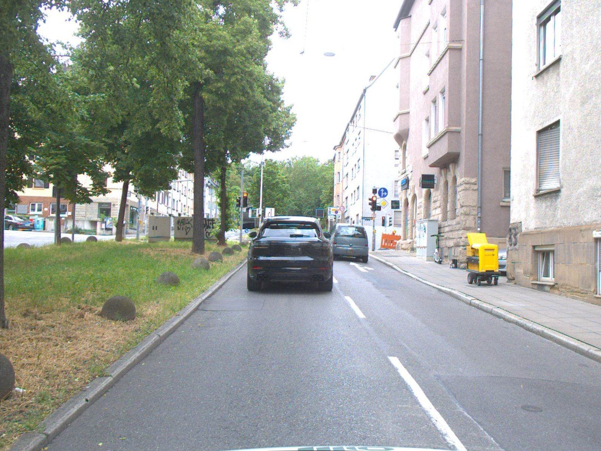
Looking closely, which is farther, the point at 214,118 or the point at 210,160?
the point at 210,160

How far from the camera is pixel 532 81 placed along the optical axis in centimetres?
1702

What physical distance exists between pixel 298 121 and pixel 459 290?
1648cm

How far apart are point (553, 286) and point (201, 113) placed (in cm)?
1323

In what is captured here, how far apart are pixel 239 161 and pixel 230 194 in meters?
2.77

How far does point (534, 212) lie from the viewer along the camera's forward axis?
1657cm

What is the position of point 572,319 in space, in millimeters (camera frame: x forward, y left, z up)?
(10572, -4788, -1574)

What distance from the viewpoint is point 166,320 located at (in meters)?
9.04

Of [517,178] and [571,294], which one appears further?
[517,178]

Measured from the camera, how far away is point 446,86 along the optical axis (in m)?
24.8

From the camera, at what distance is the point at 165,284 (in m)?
12.3

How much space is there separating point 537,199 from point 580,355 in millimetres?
8945

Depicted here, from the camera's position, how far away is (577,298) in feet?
44.6

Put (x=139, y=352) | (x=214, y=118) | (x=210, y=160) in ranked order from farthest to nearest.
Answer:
(x=210, y=160)
(x=214, y=118)
(x=139, y=352)

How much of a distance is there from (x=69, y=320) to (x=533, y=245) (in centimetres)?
1260

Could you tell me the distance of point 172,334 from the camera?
845 centimetres

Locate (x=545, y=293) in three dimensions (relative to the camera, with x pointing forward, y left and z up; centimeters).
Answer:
(1473, -599, -158)

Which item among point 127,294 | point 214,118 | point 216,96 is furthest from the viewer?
point 214,118

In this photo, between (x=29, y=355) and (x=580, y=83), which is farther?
(x=580, y=83)

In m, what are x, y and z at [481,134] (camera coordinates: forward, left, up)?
(23.47, -7.07, 3.36)

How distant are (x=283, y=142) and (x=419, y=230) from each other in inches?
300

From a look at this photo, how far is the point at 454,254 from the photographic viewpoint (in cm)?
2450

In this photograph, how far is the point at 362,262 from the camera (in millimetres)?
25918
